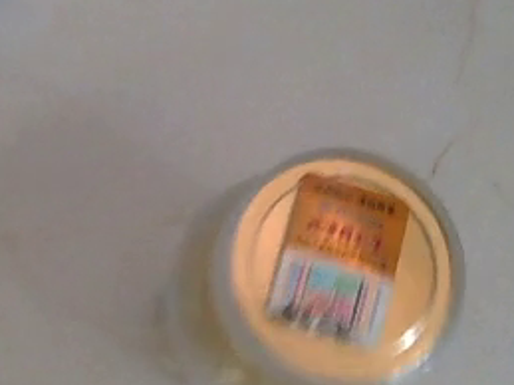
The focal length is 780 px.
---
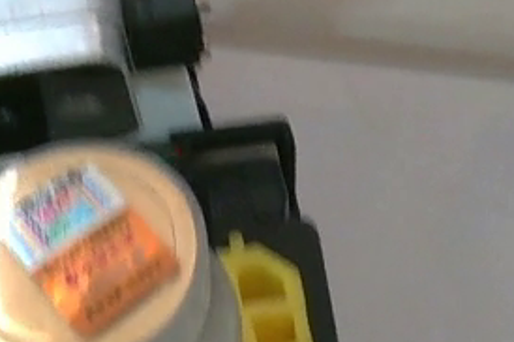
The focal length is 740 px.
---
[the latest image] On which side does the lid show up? Left
